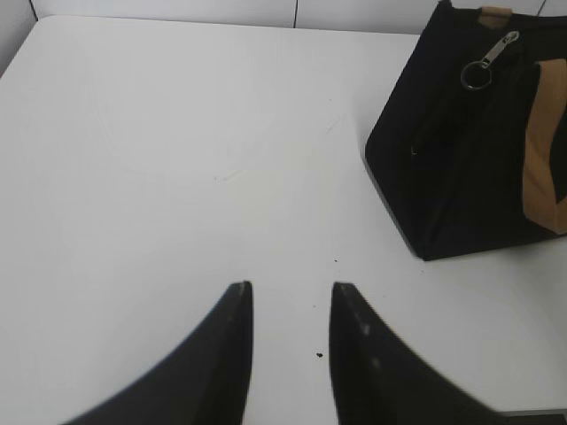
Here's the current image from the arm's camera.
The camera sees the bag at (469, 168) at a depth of 12.3 inches.
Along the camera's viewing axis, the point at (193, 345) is 3.3 inches out.
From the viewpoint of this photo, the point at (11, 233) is 14.0 inches away.
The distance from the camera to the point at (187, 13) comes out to 24.3 inches.
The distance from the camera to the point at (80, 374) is 11.3 inches.
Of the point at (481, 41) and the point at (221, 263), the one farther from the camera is the point at (221, 263).
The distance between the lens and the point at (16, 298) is 12.5 inches.
